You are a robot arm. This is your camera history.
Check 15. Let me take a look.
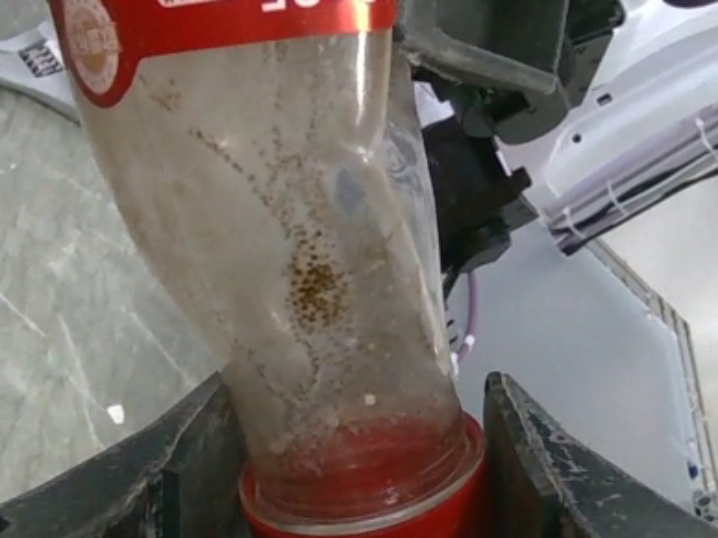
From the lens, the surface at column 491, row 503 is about 12.3cm away.
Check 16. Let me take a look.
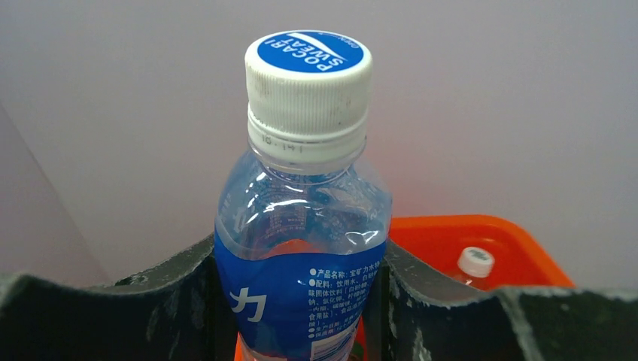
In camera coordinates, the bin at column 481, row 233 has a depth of 35.9cm.
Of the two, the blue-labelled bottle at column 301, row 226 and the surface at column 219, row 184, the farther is the surface at column 219, row 184.
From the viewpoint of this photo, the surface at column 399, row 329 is 6.7cm away.
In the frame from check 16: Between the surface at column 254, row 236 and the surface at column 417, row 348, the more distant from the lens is the surface at column 254, row 236.
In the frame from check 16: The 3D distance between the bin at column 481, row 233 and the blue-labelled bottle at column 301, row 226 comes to 33.5cm.
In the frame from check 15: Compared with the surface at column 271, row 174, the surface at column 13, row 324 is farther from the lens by 28.1cm.
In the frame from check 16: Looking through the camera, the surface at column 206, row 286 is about 8.5cm away.
